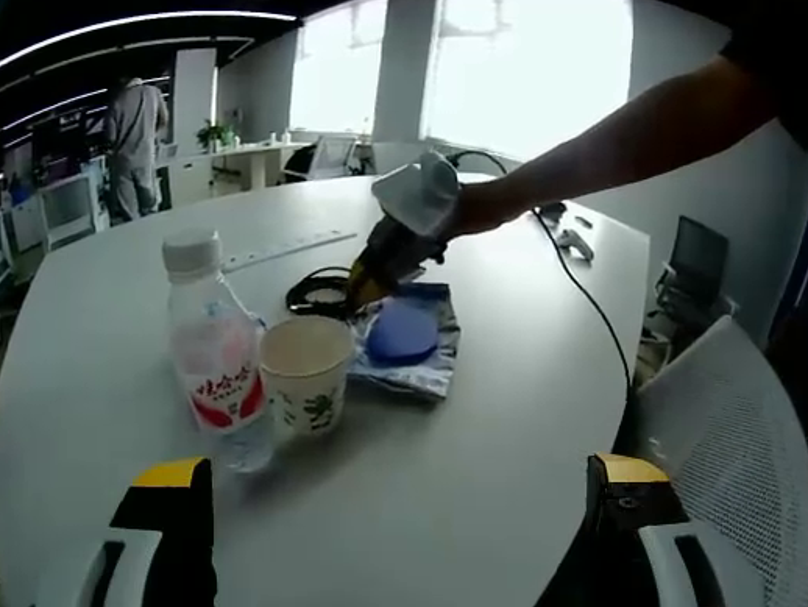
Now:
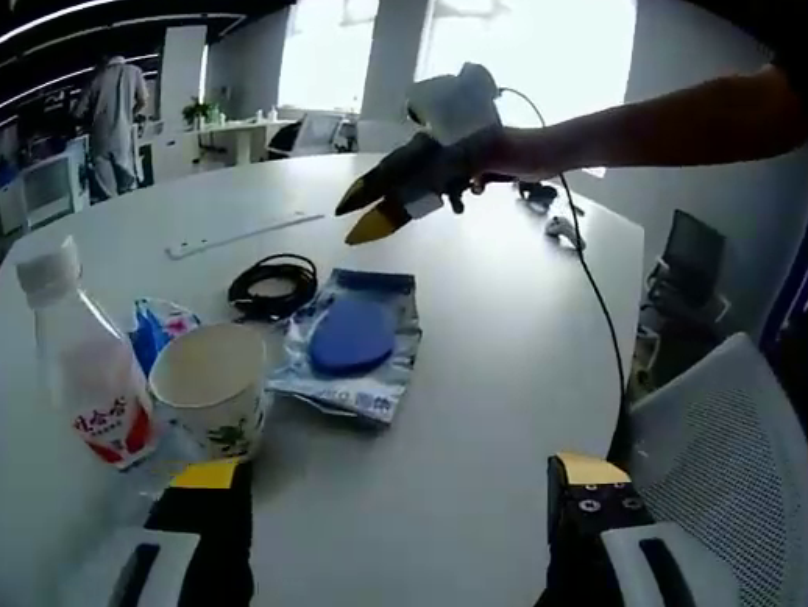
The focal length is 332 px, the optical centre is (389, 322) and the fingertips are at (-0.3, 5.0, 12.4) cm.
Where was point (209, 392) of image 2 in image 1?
[311, 364]
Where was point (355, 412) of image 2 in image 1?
[418, 389]
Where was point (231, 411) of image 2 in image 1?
[327, 381]
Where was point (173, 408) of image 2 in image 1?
[282, 377]
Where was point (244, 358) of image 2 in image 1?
[336, 338]
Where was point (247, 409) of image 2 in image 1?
[338, 381]
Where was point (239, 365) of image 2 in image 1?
[333, 344]
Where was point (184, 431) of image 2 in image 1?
[282, 402]
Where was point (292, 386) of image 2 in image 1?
[360, 371]
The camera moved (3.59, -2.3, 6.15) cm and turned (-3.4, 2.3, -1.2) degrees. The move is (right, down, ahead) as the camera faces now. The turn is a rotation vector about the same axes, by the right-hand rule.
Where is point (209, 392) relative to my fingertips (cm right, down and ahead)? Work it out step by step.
Match in image 1: (311, 364)
Lens distortion: too large to triangulate
Depth ≈ 19.0 cm
Right of the camera ≈ -11.7 cm
Down from the camera ≈ 4.5 cm
From the fingertips = (right, down, depth) − fingertips = (-11.7, 4.5, 19.0) − (-0.3, 5.0, 12.4) = (-11.4, -0.5, 6.6) cm
Between the fingers? no
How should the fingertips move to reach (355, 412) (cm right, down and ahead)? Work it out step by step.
Match in image 1: (418, 389)
Lens distortion: small
Without the rotation = (418, 389) rotated by (3.4, -2.3, 1.2) degrees = (403, 369)
Disparity in x = 403 − 355 = 48 px
Pixels from centre = 403 − 389 = 14 px
Depth = (focal length × move right − pixels from centre × move ahead) / disparity = (332 × 3.59 − 14 × 6.15) / 48 = (1191.88 − 86.1) / 48 = 1105.78 / 48 = 23.0 cm
Right of the camera ≈ -2.4 cm
Down from the camera ≈ 6.4 cm
From the fingertips = (right, down, depth) − fingertips = (-2.4, 6.4, 23.0) − (-0.3, 5.0, 12.4) = (-2.1, 1.4, 10.6) cm
Between the fingers? no
